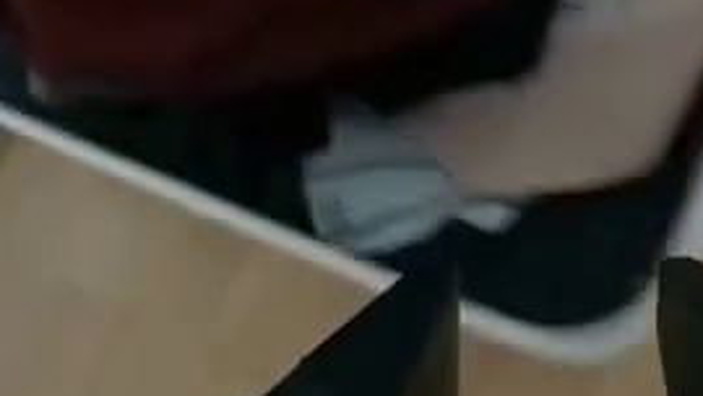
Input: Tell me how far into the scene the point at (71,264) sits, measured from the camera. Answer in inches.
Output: 17.5 inches
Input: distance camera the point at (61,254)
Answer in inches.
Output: 17.7 inches
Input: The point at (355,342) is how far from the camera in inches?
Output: 3.2 inches
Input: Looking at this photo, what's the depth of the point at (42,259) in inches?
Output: 17.8 inches
